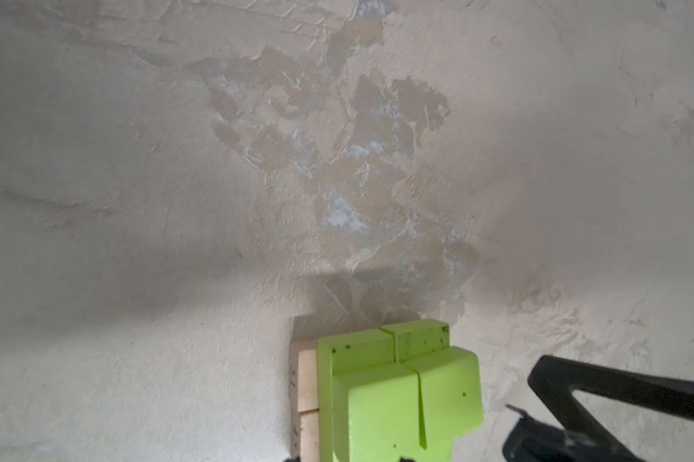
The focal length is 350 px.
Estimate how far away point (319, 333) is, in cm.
16.5
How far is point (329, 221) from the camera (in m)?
0.168
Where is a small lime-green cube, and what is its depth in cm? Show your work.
Pixel: (375, 396)
Edge pixels: (333, 419), (418, 417)
Size in the image = sqrt((418 - 333)^2 + (419 - 417)^2) = 85 px
Physical size: about 3.3 cm
Depth = focal length * physical size / size in the image = 350 * 3.3 / 85 = 13.6 cm
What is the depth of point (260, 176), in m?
0.154
